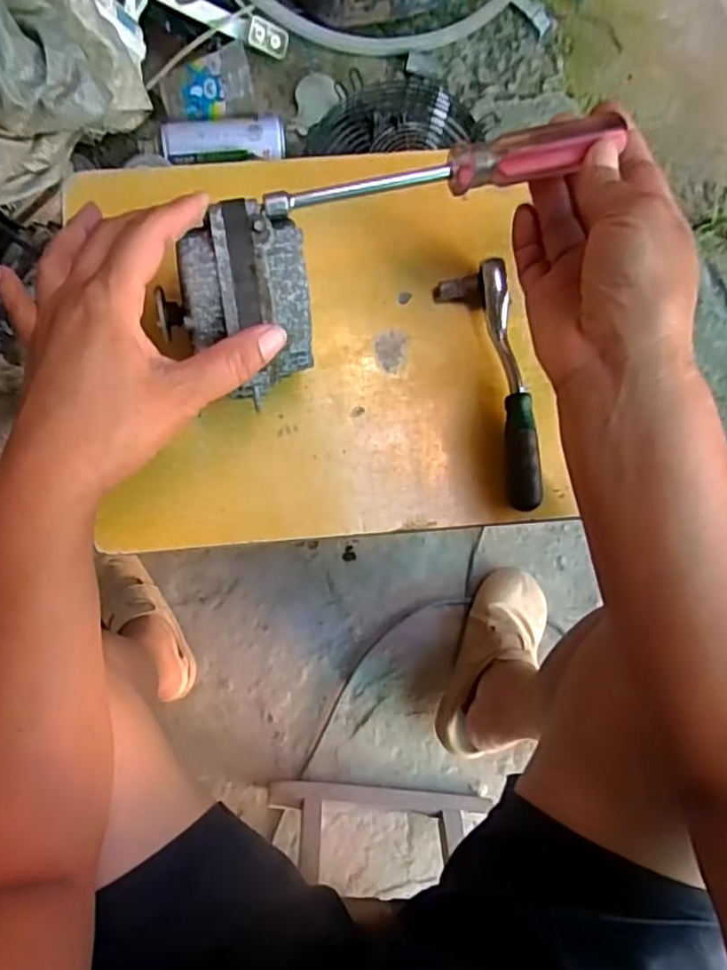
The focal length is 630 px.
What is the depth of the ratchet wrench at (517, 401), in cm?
37.9
